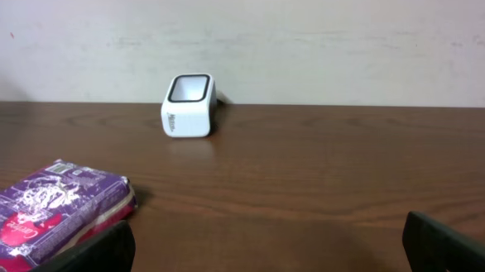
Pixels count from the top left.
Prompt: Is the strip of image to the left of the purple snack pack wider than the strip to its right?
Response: No

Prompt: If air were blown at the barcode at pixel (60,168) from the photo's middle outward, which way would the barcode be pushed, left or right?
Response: Left

